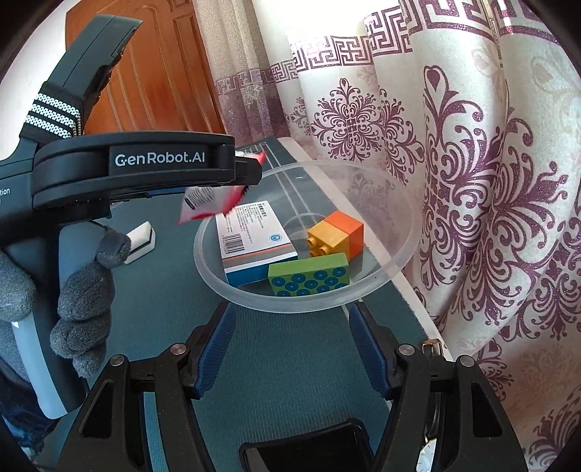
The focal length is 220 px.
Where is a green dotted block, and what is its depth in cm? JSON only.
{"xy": [311, 276], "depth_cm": 16.2}
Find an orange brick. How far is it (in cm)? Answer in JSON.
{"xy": [337, 218], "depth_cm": 19.2}
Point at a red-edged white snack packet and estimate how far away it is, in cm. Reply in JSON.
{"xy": [202, 199], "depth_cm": 14.2}
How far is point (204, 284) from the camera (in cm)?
21.5
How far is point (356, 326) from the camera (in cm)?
10.2
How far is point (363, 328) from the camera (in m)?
0.092
